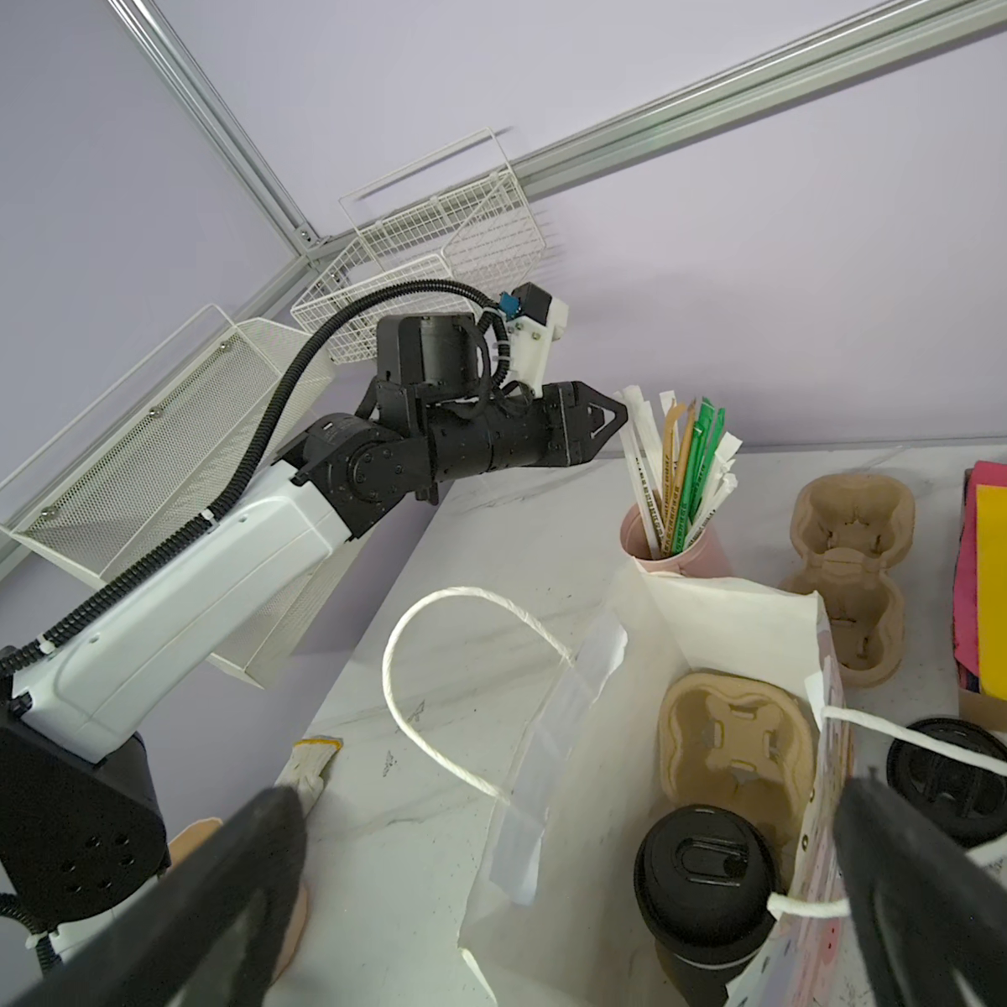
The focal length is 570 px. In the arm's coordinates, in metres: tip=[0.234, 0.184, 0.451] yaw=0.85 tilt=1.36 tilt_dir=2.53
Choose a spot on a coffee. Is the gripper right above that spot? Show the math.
Coffee: pixel (703, 879)
Going straight down, the gripper lands: below the picture
Offset right in the picture: about -0.049 m
Offset up in the picture: about 0.073 m
Picture right, in the arm's axes = (cos(yaw), sin(yaw)) = (cos(0.85), sin(0.85)) = (0.660, 0.751)
Picture up, in the arm's axes = (-sin(yaw), cos(yaw)) = (-0.751, 0.660)
Move = offset right * picture right + offset up * picture up = -0.049 * (0.660, 0.751) + 0.073 * (-0.751, 0.660) = (-0.087, 0.011) m
New position = tip + move = (0.234, 0.184) + (-0.087, 0.011) = (0.147, 0.195) m
Length of the move = sqrt((-0.087)^2 + 0.011^2) = 0.088 m
Lined up (within 0.02 m)? 0.088 >= 0.02, so no
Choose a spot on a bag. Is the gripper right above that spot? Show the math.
Bag: pixel (726, 592)
Going straight down, the gripper lands: below the picture
Offset right in the picture: about 0.018 m
Offset up in the picture: about 0.167 m
Picture right, in the arm's axes = (cos(yaw), sin(yaw)) = (cos(0.85), sin(0.85)) = (0.660, 0.751)
Picture up, in the arm's axes = (-sin(yaw), cos(yaw)) = (-0.751, 0.660)
Move = offset right * picture right + offset up * picture up = 0.018 * (0.660, 0.751) + 0.167 * (-0.751, 0.660) = (-0.114, 0.124) m
New position = tip + move = (0.234, 0.184) + (-0.114, 0.124) = (0.120, 0.308) m
Length of the move = sqrt((-0.114)^2 + 0.124^2) = 0.168 m
Lined up (within 0.02 m)? 0.168 >= 0.02, so no
